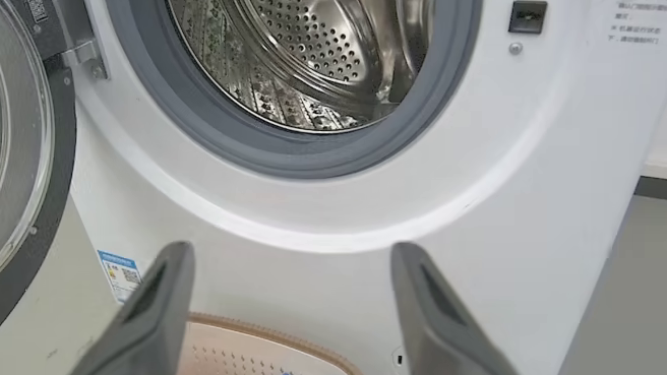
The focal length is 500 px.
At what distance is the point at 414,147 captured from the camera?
18.13 inches

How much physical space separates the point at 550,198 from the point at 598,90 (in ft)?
0.306

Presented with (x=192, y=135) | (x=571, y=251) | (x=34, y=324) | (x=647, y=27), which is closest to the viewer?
(x=647, y=27)

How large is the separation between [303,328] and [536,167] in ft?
1.133

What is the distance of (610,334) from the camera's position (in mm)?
747

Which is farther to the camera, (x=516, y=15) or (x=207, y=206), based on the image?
(x=207, y=206)

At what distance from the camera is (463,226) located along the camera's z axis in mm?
464

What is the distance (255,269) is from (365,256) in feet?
0.476

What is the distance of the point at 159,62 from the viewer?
0.513 metres

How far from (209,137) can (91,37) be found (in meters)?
0.156

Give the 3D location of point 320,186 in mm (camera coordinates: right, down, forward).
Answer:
(-15, -1, 515)

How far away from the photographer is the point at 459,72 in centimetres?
41.6

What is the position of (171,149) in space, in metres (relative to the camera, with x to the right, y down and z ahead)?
(-0.183, -0.042, 0.554)

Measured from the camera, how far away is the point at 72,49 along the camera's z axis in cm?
49.1

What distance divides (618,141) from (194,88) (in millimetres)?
397

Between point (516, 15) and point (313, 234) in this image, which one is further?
point (313, 234)

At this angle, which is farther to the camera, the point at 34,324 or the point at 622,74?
the point at 34,324

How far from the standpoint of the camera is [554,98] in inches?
15.33

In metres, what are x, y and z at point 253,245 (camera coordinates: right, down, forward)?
(-0.093, 0.066, 0.567)

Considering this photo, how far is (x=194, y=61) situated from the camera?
57.2 centimetres

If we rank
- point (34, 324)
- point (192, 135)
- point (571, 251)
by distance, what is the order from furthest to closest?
1. point (34, 324)
2. point (192, 135)
3. point (571, 251)

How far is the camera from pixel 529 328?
50.8cm

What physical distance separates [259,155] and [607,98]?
30.6 cm
